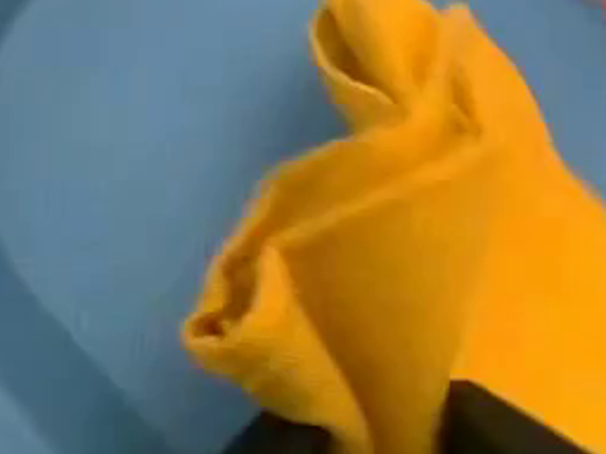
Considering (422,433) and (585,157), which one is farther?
(585,157)

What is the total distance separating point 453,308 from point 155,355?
0.06m

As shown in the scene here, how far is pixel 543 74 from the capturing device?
6.68 inches

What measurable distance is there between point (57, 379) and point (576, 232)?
101 millimetres

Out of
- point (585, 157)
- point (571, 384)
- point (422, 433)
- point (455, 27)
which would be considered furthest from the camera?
point (585, 157)

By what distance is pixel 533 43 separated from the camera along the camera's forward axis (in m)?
0.17

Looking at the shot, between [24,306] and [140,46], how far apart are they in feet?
0.17

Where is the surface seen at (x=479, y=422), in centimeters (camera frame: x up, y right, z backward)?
(-2.3, 2.1, -8.8)

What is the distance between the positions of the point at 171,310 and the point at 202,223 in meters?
0.02

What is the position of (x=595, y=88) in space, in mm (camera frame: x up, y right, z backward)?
(31, 66, -173)

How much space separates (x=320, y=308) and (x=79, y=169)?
6.2 cm

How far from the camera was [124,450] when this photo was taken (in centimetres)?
12.3

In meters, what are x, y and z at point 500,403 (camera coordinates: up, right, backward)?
(-0.022, 0.025, -0.095)

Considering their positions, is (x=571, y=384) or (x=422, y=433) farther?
(x=571, y=384)

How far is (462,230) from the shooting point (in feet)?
0.33

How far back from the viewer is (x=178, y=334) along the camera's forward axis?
0.445 feet

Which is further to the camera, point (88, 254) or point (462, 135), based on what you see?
point (88, 254)

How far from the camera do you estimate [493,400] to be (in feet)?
0.32

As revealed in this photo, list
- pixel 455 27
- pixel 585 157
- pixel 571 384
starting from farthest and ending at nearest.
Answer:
pixel 585 157
pixel 571 384
pixel 455 27

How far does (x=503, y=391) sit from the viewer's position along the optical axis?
13.6 cm

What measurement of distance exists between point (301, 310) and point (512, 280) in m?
0.06

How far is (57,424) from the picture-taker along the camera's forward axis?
0.12m

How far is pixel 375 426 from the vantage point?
3.81 inches
